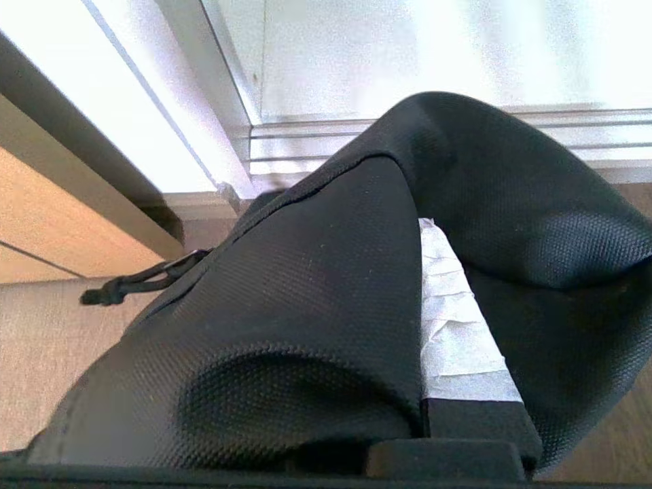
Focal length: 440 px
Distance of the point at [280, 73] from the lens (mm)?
733 mm
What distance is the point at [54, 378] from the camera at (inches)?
26.3 in
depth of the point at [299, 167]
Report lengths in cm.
67.6 cm
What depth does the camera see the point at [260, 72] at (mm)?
716 mm
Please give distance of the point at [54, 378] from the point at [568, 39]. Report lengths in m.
0.968 m
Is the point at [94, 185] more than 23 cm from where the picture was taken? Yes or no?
Yes
